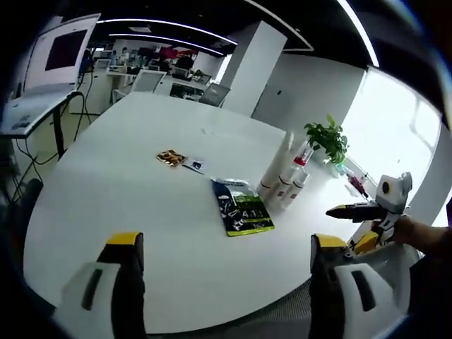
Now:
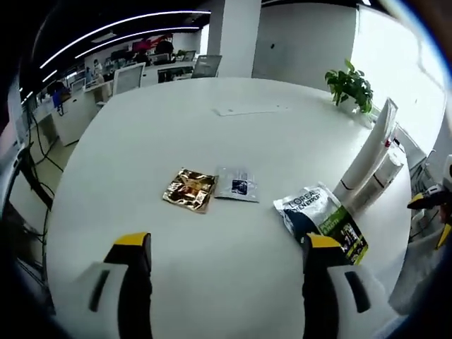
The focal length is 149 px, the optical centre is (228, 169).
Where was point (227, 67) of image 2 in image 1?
[232, 101]
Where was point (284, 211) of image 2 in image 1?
[215, 182]
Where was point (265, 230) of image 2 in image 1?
[201, 185]
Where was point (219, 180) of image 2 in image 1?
[187, 159]
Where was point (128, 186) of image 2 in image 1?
[138, 146]
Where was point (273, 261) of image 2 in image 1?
[199, 198]
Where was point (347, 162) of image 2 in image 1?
hidden
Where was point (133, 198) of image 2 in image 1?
[140, 152]
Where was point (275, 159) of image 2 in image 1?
[224, 163]
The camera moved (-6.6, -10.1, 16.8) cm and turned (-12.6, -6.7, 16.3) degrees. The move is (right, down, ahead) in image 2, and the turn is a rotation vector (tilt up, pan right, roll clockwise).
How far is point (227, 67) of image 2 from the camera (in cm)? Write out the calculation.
Same point in image 1: (232, 101)
Lens distortion: too large to triangulate
Depth ≈ 223.5 cm
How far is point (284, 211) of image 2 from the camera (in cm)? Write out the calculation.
Same point in image 1: (215, 182)
Lens distortion: too large to triangulate
Depth ≈ 18.5 cm
